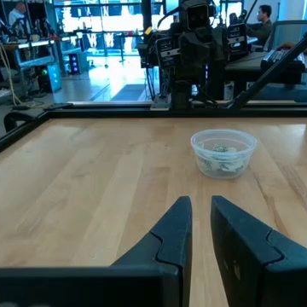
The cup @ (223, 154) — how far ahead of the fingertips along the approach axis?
0.294 m
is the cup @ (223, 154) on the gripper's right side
yes
